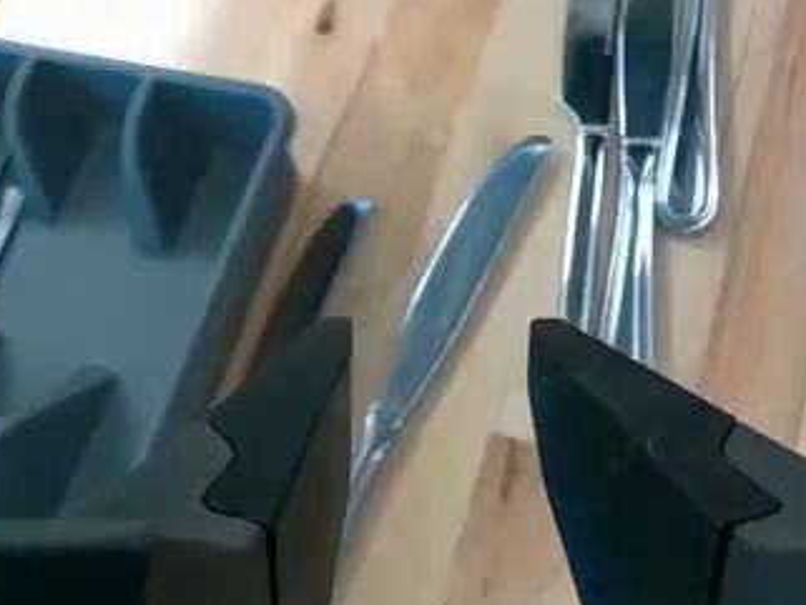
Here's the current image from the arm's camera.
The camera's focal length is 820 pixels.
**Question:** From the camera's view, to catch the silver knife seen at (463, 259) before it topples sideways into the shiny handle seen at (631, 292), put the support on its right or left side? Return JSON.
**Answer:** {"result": "right"}

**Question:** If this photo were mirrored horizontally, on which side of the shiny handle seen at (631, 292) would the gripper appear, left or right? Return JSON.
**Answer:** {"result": "right"}

